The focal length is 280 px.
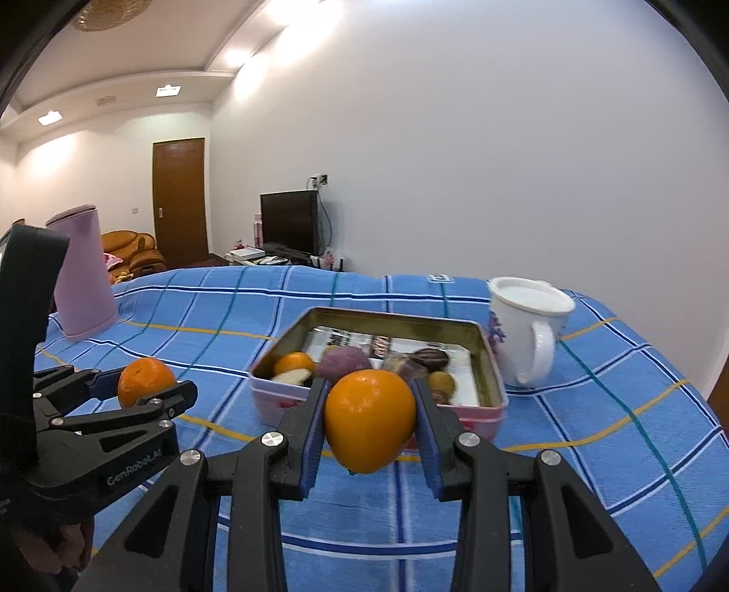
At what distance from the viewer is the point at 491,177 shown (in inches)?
40.58

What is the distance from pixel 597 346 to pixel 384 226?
139.0 centimetres

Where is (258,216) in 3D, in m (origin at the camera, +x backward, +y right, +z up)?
(-2.368, -1.017, 0.910)

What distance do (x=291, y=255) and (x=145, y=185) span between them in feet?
10.783

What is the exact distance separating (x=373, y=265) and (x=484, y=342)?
144.7cm

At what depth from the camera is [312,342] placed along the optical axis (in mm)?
332

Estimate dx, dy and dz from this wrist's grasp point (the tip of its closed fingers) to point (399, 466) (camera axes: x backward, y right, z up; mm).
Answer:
(-53, 22, -74)

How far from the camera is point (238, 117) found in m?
2.498

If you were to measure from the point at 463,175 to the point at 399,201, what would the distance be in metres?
0.393

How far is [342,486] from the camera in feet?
0.540

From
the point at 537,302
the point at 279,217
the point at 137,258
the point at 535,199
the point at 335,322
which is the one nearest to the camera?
the point at 537,302

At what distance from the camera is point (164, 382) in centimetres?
14.1

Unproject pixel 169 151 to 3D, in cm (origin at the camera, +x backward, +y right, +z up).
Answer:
(-295.8, -305.7, 250.1)

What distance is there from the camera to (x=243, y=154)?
2558 millimetres

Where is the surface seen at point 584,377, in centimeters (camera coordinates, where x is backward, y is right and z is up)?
(-24.1, 24.6, -7.2)

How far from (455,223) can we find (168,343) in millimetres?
1235

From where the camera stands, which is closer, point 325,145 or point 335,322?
point 335,322

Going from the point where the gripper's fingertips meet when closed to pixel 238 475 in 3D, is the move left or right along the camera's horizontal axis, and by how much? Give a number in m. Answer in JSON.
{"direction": "left", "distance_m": 0.033}

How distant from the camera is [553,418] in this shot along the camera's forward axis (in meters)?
0.213

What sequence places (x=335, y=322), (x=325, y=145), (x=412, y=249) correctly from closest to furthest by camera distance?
(x=335, y=322), (x=412, y=249), (x=325, y=145)

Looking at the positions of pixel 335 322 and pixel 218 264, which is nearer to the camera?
pixel 335 322

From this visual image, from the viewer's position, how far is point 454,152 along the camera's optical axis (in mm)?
1109

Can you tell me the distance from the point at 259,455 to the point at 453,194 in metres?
1.347

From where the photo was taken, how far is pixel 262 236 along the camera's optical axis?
2.372 m

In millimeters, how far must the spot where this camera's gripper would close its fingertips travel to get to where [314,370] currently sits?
132

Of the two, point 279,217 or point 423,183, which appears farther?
point 279,217

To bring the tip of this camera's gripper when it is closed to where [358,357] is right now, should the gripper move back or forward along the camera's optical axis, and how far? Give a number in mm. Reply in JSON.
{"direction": "forward", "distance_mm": 100}
